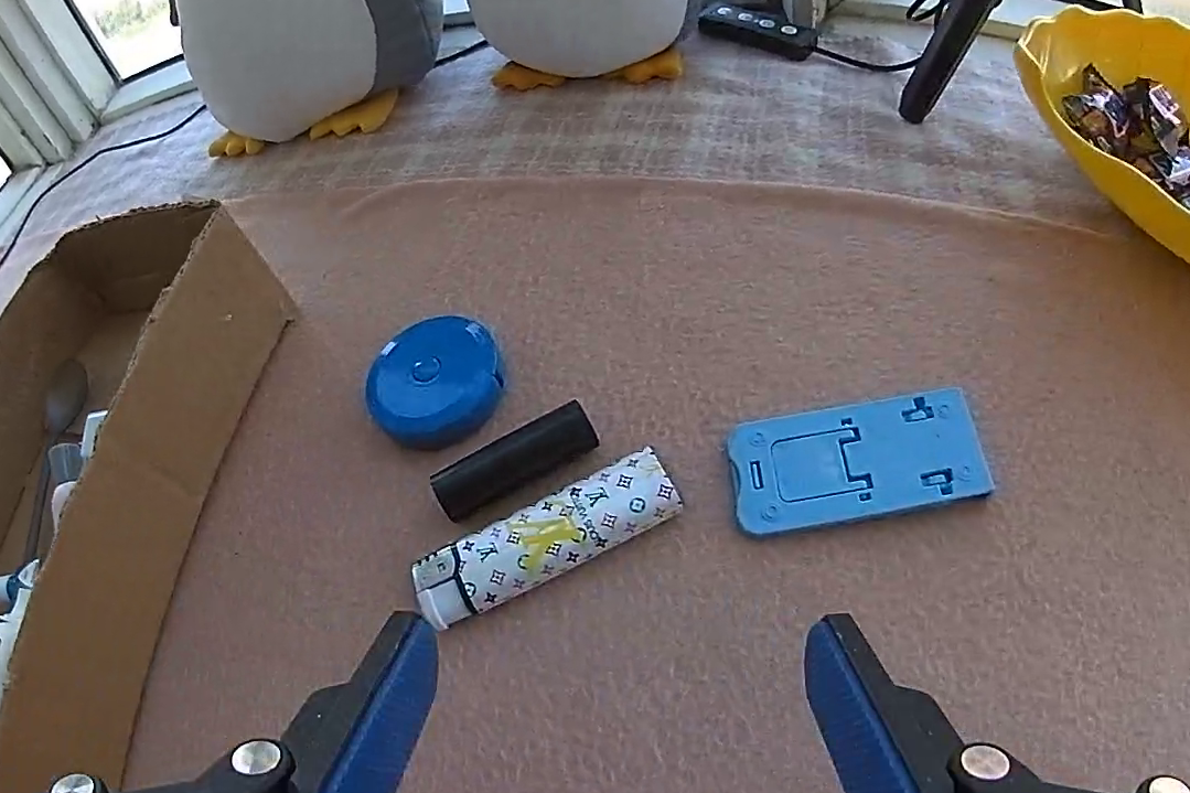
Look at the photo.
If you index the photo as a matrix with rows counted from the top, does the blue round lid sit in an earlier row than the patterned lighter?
yes
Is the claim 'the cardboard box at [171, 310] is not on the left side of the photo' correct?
no
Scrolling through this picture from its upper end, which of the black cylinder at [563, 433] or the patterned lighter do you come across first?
the black cylinder
